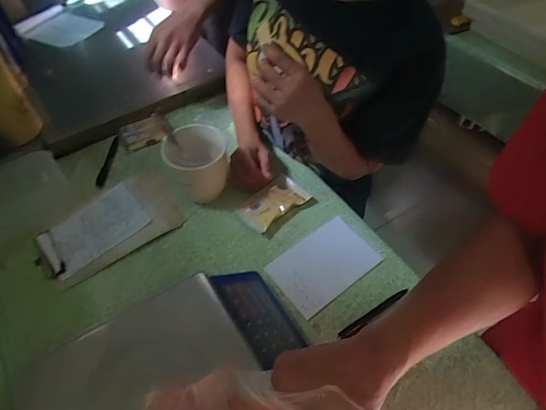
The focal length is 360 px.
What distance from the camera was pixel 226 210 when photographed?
2.119 feet

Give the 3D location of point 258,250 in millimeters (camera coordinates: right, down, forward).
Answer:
(-23, 75, 600)

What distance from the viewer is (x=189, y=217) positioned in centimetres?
63.9

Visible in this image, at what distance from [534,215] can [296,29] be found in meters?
0.41

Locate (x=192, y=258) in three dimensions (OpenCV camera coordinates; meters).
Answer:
(-0.132, 0.087, 0.593)

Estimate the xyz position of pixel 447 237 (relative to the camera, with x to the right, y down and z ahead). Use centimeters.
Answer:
(72.7, 13.5, 151.3)

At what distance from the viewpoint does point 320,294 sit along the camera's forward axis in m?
0.56

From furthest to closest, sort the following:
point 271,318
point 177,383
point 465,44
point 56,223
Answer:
point 465,44, point 56,223, point 271,318, point 177,383

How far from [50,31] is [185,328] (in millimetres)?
840

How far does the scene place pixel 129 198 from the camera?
2.075 feet

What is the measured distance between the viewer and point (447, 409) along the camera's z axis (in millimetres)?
469

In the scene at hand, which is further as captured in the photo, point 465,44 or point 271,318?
point 465,44

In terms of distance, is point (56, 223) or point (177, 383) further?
point (56, 223)

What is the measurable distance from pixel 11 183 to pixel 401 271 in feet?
2.18

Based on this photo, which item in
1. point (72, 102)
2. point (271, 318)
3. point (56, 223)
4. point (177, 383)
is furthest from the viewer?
point (72, 102)

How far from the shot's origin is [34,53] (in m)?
0.81

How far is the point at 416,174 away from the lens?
4.968 ft

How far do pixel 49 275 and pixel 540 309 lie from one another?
24.96 inches

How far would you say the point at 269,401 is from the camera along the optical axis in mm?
274

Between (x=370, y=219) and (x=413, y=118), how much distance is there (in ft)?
3.56

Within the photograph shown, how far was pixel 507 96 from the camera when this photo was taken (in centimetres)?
103.5

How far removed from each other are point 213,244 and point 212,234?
21 mm

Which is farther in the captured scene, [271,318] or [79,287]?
[79,287]
